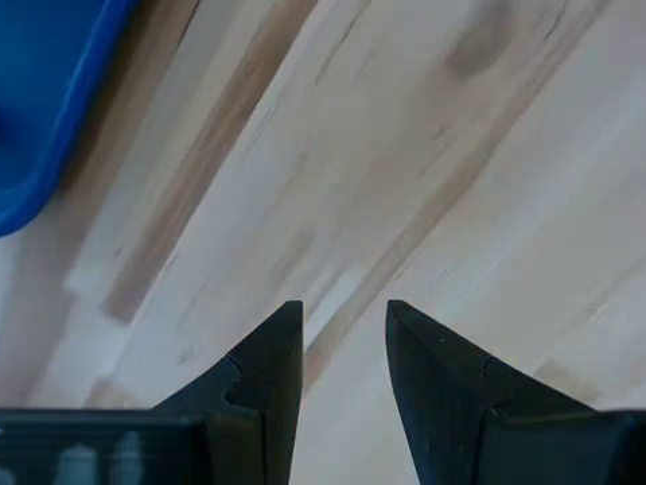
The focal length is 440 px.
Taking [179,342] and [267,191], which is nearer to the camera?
[267,191]

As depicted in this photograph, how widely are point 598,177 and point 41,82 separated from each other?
0.263 m

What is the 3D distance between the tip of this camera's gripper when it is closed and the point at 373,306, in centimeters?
11.2

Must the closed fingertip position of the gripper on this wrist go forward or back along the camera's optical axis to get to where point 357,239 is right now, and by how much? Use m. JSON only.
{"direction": "forward", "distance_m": 0.102}

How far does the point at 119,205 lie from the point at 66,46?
0.259ft

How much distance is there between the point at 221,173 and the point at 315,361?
0.363 ft

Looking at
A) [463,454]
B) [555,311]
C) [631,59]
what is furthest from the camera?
[555,311]

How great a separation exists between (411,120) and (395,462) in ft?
0.608

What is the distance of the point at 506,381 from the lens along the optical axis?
0.219 ft

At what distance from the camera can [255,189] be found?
212 mm

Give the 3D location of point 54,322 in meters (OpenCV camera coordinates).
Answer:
(-0.163, 0.049, 0.257)

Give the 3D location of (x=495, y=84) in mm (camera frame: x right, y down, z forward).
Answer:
(71, -65, 182)

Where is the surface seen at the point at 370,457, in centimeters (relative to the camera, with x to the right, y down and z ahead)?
(2.7, 12.2, 24.7)

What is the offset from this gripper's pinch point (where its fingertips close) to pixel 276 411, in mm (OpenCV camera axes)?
(-14, 5, -44)

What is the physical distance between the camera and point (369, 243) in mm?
211

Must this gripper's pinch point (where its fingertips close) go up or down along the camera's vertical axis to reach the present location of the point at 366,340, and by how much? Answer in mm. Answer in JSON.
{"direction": "down", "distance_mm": 30}

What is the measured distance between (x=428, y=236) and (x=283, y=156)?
0.078m

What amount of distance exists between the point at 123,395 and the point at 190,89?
188 millimetres

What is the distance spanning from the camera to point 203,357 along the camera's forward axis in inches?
9.70

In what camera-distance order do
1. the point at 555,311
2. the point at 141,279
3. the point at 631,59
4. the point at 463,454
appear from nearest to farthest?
the point at 463,454
the point at 631,59
the point at 555,311
the point at 141,279

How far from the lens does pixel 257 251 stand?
0.221 meters

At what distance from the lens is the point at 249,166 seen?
0.686ft

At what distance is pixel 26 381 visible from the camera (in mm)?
276

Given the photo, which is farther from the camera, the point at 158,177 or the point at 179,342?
the point at 179,342

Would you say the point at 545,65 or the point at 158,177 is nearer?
the point at 545,65

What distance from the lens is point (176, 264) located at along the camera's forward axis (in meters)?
0.232

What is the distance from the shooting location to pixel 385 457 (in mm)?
245
